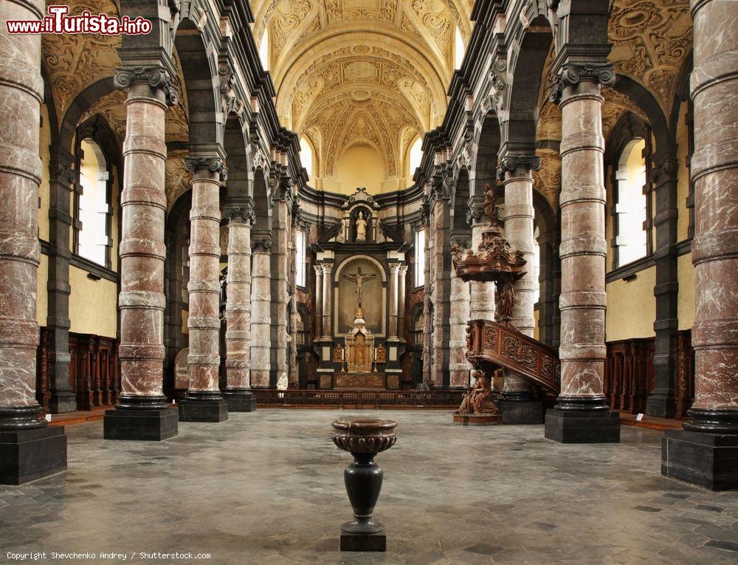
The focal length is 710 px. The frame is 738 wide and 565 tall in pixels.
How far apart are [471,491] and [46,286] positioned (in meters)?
16.0

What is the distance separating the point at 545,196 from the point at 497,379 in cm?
1109

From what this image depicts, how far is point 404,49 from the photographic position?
30859 millimetres

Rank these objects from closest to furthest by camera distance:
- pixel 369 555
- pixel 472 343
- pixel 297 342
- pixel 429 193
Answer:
pixel 369 555 < pixel 472 343 < pixel 429 193 < pixel 297 342

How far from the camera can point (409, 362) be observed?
38281 millimetres

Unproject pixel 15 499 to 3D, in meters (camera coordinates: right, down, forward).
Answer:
(-3.30, 2.02, 6.61)

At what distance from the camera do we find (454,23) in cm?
2638

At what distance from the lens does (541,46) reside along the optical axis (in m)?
15.4

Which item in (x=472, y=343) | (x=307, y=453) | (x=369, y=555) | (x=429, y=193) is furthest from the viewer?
(x=429, y=193)

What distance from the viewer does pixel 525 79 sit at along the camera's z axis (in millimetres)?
16125

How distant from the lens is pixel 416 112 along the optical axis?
114 feet

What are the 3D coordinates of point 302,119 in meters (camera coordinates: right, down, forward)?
(-3.22, -7.95, 34.56)

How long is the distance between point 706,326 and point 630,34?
1204cm

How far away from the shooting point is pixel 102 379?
23.4 metres

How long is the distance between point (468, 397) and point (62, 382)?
11.1 metres

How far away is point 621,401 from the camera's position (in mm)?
21766

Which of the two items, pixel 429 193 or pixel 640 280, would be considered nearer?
pixel 640 280

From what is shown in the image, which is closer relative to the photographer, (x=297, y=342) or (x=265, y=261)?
(x=265, y=261)

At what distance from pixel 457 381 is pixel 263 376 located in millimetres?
6894

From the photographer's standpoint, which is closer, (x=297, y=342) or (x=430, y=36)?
(x=430, y=36)

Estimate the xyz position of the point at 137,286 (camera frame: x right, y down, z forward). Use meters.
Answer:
(-3.92, 0.08, 12.02)

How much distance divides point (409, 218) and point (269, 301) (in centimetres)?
1566

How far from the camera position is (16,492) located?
6934mm
